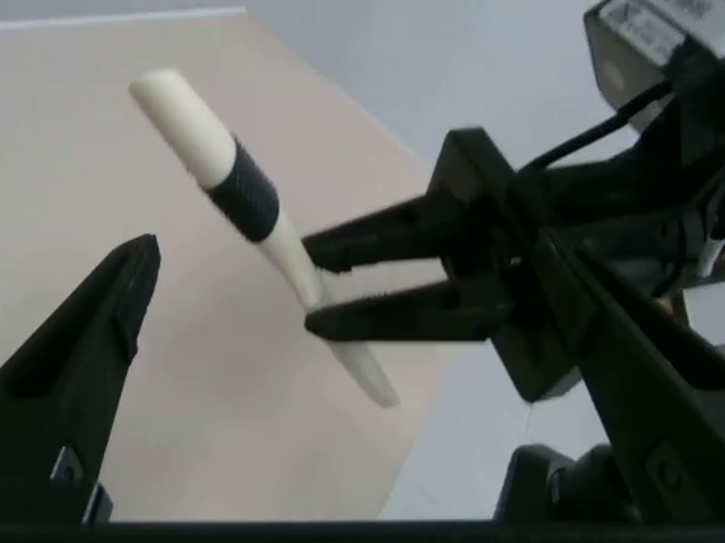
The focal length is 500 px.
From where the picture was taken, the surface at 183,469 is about 0.34 m away.
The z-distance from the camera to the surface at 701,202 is 0.18 m.
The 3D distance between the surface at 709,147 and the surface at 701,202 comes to 0.02 m.
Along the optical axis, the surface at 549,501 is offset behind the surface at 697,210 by 0.25 m.
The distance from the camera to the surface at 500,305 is 0.18 m.
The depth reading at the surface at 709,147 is 0.17 m.
